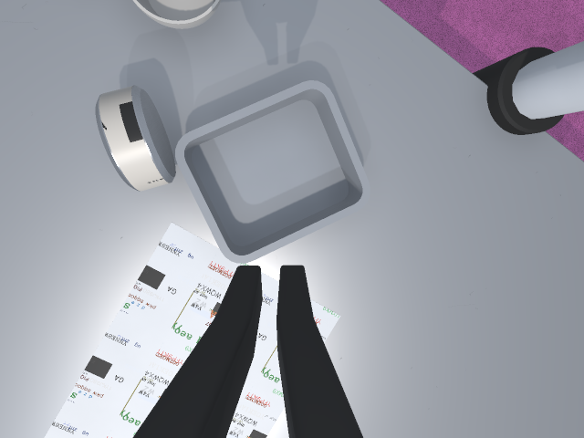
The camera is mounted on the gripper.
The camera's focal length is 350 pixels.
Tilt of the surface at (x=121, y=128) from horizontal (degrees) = 6°
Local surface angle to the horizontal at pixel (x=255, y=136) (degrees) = 0°
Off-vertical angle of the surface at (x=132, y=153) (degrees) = 69°
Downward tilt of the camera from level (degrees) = 80°
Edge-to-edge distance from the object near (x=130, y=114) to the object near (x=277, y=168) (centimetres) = 0.7 cm
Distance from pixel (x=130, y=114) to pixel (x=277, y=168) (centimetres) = 14.8 cm
